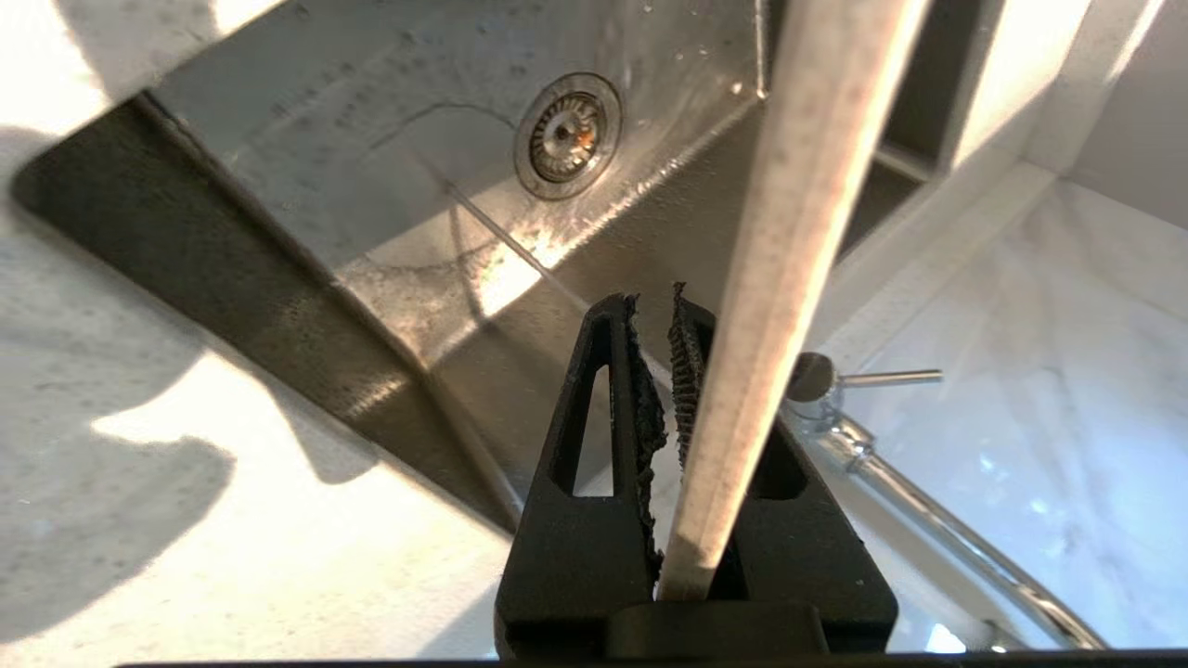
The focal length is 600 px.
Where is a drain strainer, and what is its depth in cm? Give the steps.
Position in the image: (567, 137)
Edge pixels: (535, 194), (601, 78)
Apparent span = sqrt((601 - 535)**2 + (194 - 78)**2) = 133 px
Real span ~ 11.5 cm
Depth = focal length * real span / apparent span = 600 * 11.5 / 133 = 51.9 cm
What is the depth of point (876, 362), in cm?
58.5
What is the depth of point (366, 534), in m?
0.308
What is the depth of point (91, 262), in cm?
16.4
